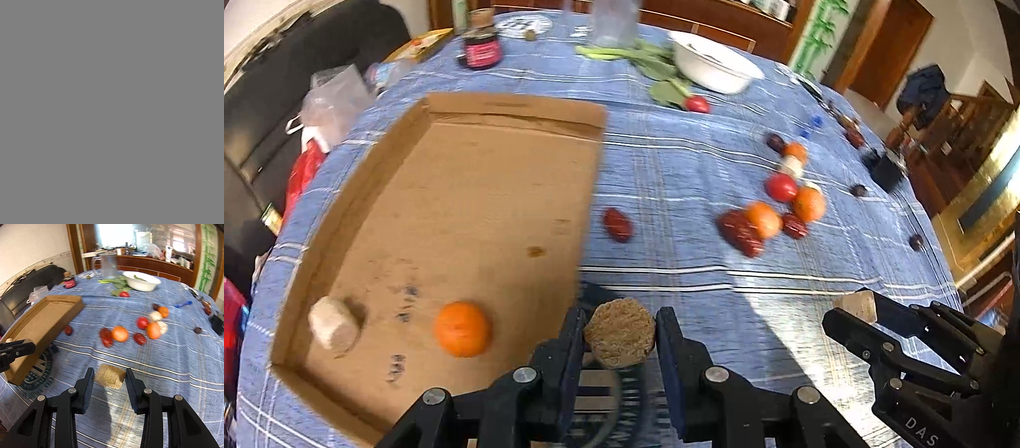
1. Which is at a greater distance from the camera, the tomato at (142, 322) or the blue pen at (186, 303)?
[A] the blue pen
[B] the tomato
[A] the blue pen
2. Depth reading at the tan squarish chunk at (110, 378)?
[A] 18.7 cm
[B] 35.9 cm
[C] 9.8 cm
[C] 9.8 cm
3. What's the depth of the tray at (50, 315) in this frame?
[A] 31.6 cm
[B] 18.4 cm
[C] 94.0 cm
[D] 54.5 cm
[A] 31.6 cm
4. I need to know: is the point at (128, 404) nearer the camera than the point at (182, 289) is?
[A] No
[B] Yes
[B] Yes
5. How far is the point at (114, 278) from where the picture was taken?
[A] 12.5 cm
[B] 45.4 cm
[C] 6.5 cm
[D] 23.8 cm
[B] 45.4 cm
